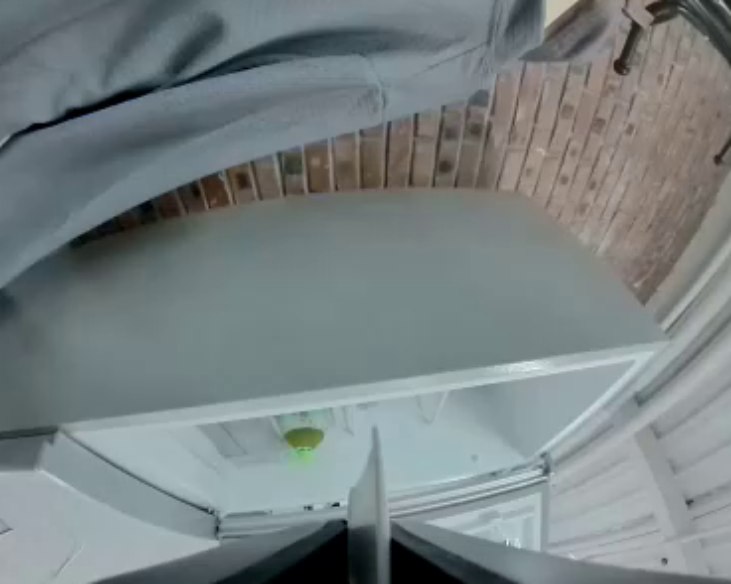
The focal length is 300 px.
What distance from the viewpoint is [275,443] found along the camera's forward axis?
0.608 m

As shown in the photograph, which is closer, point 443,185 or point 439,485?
point 439,485

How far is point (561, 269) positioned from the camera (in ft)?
1.496

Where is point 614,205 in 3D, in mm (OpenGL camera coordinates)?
(812, 334, -860)

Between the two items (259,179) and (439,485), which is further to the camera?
(259,179)

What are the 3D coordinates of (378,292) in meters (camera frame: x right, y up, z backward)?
(0.016, -0.001, -0.384)

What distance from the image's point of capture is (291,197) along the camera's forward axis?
0.647 m

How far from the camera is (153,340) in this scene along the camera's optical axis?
32.4 centimetres

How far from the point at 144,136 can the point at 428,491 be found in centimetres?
75.9

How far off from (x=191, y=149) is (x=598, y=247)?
1.225m

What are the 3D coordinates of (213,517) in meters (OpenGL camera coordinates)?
(-0.351, -0.484, -0.502)

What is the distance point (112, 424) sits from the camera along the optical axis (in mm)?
241

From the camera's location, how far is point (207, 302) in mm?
375

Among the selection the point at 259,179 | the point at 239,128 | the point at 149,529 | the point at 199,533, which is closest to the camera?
the point at 239,128

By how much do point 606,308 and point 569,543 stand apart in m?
3.132

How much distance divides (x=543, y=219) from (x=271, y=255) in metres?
0.553

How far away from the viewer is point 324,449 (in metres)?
0.651

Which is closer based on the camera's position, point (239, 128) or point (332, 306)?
point (239, 128)

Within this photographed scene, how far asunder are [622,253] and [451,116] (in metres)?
0.885

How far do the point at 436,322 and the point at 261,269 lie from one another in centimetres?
25.7

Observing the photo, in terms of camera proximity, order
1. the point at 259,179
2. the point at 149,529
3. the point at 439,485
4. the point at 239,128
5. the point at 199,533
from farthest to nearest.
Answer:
the point at 259,179 → the point at 439,485 → the point at 199,533 → the point at 149,529 → the point at 239,128

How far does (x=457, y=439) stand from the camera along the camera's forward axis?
0.669 meters

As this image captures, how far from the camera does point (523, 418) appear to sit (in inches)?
25.26
